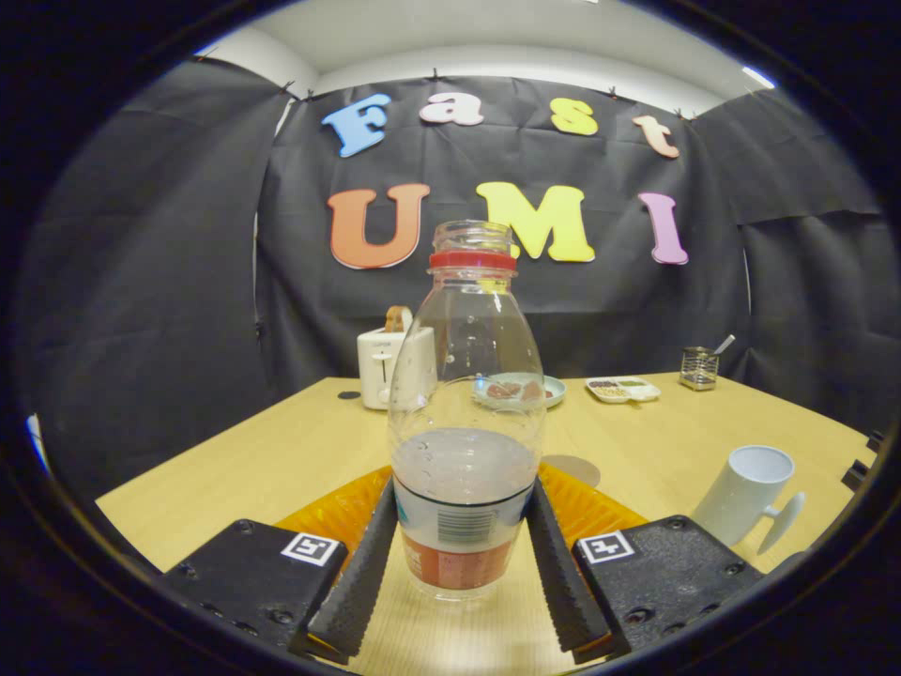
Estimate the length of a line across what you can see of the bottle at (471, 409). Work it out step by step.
Actual span: about 5.6 cm
Edges: (389, 409), (544, 409)
Span in pixels = 544 - 389 = 155 px
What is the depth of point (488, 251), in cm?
10.2
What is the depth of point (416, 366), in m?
0.10
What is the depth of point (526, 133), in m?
0.81
